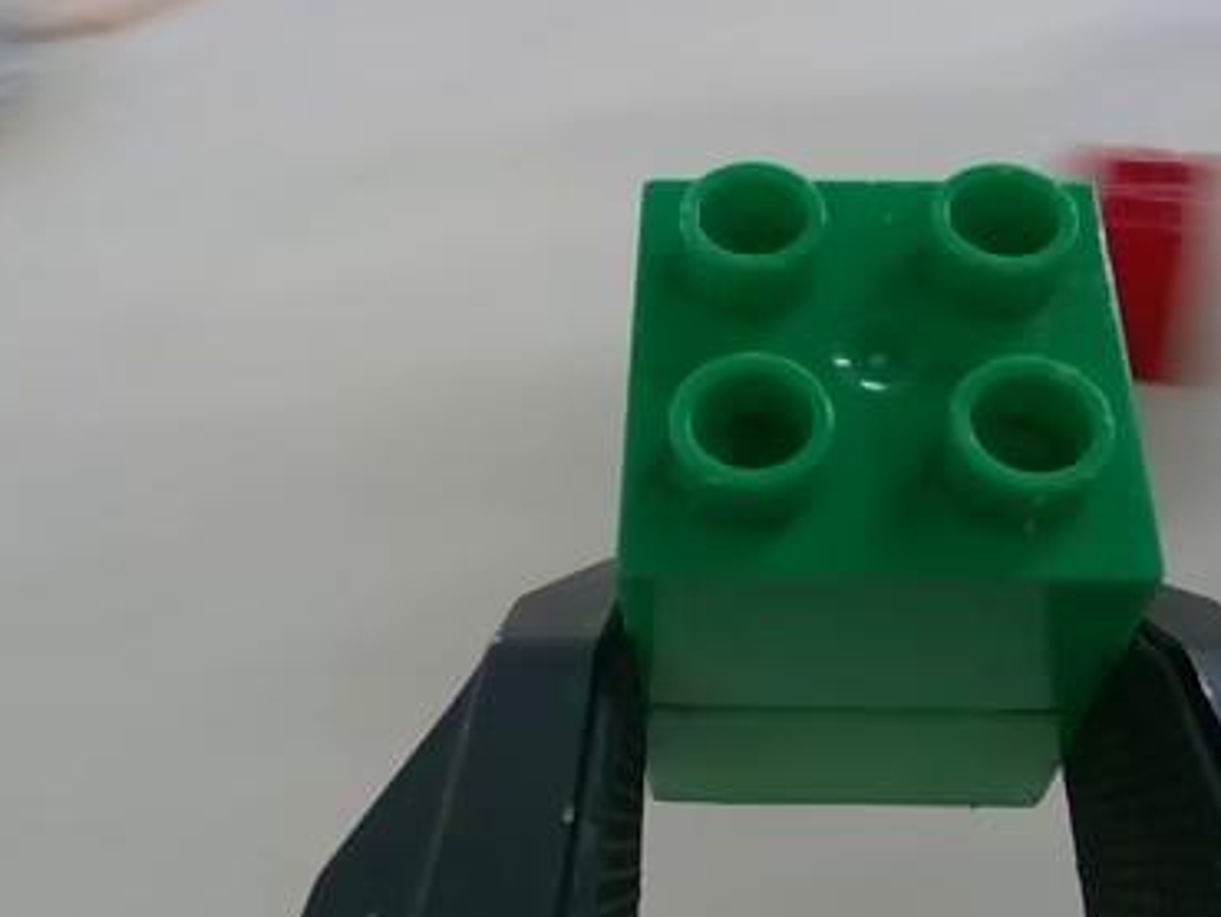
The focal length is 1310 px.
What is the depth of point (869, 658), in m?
0.086
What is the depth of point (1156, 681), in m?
0.081
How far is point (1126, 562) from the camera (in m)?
0.078
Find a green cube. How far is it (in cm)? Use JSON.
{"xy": [889, 470], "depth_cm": 8.2}
